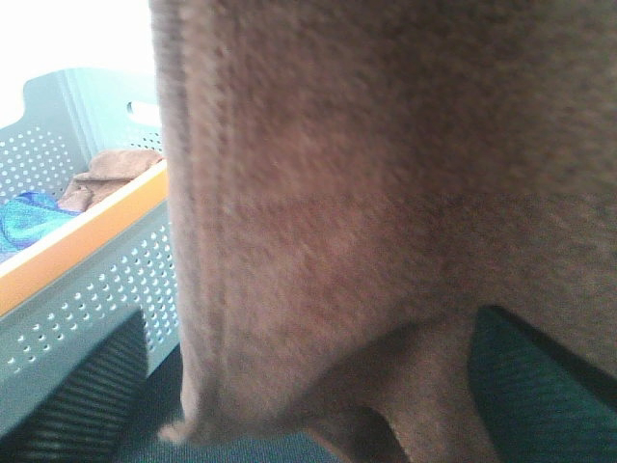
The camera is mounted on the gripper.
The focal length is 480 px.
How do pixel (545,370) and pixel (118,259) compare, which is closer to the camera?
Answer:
Pixel (545,370).
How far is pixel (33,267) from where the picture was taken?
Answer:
245 mm.
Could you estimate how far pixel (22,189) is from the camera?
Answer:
435 mm.
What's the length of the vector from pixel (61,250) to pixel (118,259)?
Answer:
47 mm.
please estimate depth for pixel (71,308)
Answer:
282 mm.
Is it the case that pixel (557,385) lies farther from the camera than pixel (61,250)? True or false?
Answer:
False.
